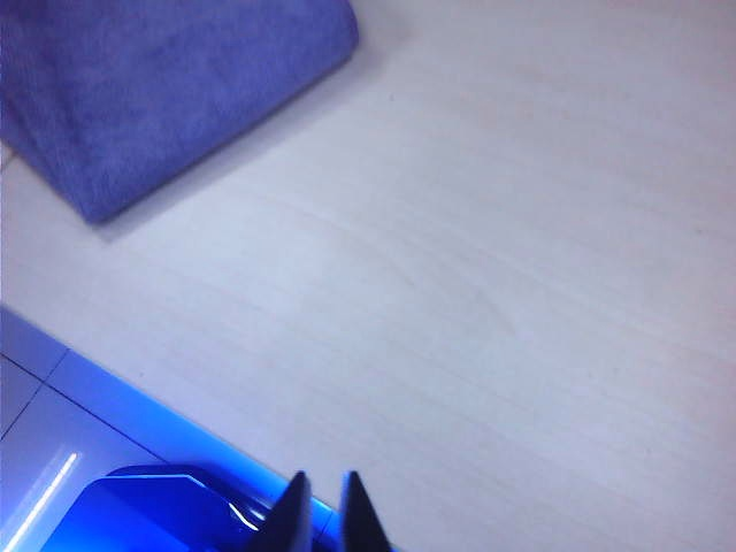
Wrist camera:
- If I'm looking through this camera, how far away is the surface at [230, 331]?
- Approx. 23.1 cm
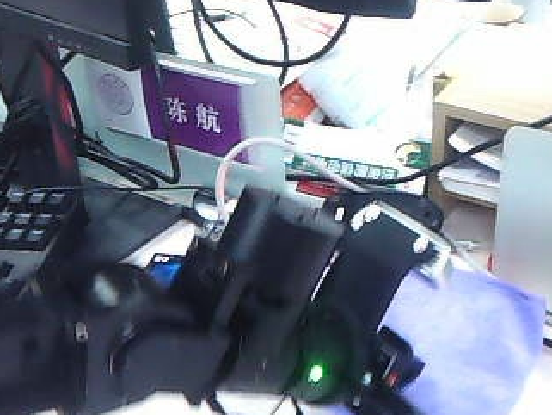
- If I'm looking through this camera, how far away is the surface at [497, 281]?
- Approx. 59.6 cm
